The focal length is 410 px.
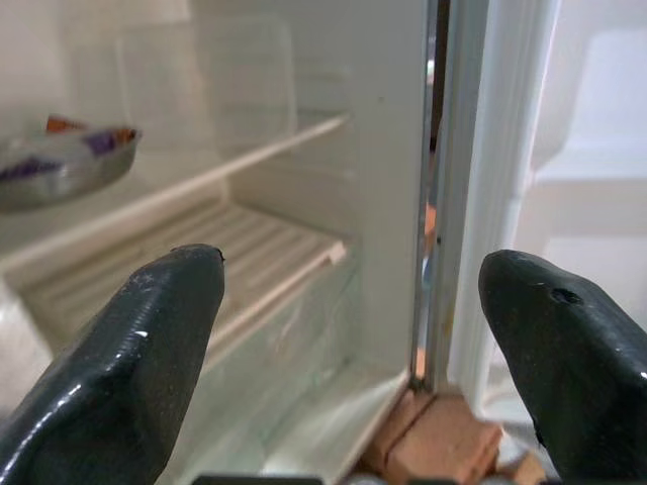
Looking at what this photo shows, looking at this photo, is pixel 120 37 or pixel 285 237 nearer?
pixel 120 37

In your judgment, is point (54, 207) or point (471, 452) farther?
point (471, 452)

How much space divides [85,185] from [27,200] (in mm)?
42

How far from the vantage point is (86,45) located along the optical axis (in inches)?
17.91

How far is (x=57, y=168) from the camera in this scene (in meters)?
0.313

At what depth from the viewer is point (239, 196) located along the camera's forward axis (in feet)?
2.269

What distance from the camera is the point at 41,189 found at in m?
0.301

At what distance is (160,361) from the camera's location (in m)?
0.065

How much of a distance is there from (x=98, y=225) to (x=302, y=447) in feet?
1.431

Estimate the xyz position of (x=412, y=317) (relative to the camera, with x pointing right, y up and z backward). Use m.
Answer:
(0.128, -0.114, -0.617)

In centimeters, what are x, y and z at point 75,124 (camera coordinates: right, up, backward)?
(-25.8, 12.0, -41.3)

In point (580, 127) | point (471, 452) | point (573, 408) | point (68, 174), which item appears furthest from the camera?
point (471, 452)

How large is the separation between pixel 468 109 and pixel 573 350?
402mm

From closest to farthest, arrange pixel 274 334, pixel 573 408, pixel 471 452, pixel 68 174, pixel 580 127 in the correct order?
1. pixel 573 408
2. pixel 68 174
3. pixel 580 127
4. pixel 274 334
5. pixel 471 452

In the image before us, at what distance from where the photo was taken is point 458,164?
458 mm

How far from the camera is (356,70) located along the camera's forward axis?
18.60 inches

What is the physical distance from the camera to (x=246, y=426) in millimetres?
515

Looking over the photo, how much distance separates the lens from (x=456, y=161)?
0.459 metres

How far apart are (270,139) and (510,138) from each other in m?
0.232

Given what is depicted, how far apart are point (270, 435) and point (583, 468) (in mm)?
572

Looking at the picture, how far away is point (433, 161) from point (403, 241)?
0.122 metres

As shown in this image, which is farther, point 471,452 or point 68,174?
point 471,452

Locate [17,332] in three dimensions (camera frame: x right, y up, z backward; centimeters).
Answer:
(-13.4, -3.9, -17.5)
